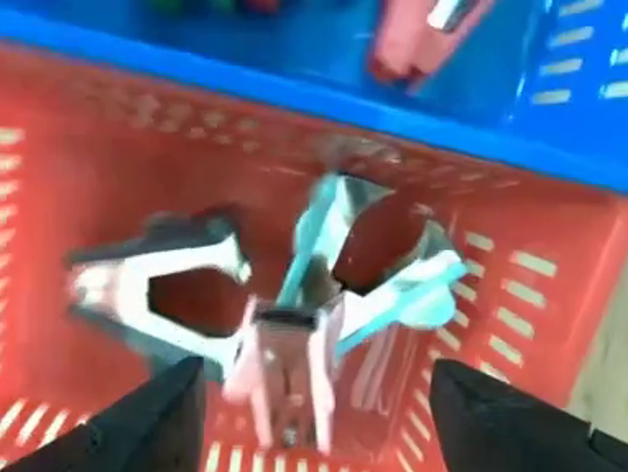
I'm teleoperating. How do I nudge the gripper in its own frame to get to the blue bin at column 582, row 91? 6.0 cm to the right, 5.9 cm up, 3.2 cm forward
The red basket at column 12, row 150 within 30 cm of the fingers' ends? Yes
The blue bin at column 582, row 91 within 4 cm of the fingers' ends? No
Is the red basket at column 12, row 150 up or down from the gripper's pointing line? Up
